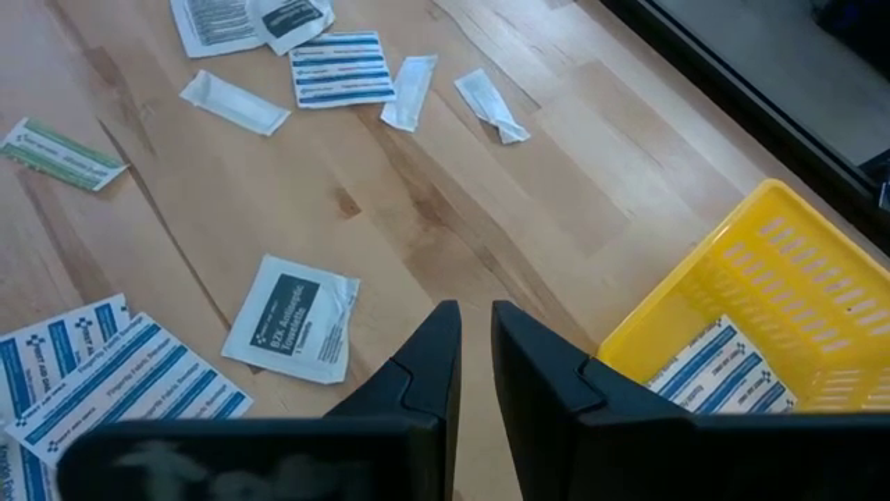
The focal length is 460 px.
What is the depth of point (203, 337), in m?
0.20
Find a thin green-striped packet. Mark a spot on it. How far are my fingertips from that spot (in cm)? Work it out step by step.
Where the fingertips would meet: at (487, 326), depth ~ 10.9 cm
Thin green-striped packet: at (35, 145), depth ~ 22.9 cm
Forward = object depth - fingertip depth = 22.9 - 10.9 = 12.0 cm
Right of the fingertips ~ -21.8 cm
Down from the fingertips ~ -7.1 cm
Total distance = sqrt(forward**2 + right**2 + down**2) = sqrt(12.0**2 + (-21.8)**2 + (-7.1)**2) = 25.9 cm
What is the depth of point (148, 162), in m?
0.24
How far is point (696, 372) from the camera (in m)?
0.23
